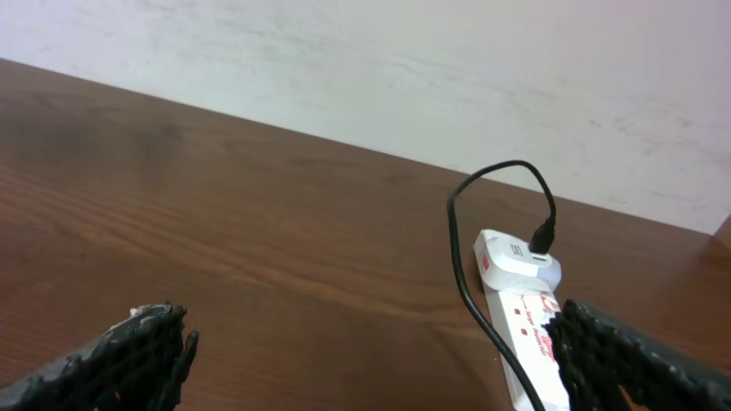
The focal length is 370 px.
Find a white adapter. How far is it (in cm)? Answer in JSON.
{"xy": [519, 273], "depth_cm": 32.6}
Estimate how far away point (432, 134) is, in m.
0.60
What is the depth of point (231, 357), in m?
0.25
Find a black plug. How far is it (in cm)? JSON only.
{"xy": [544, 234], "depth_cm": 33.3}
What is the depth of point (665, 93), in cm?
53.5
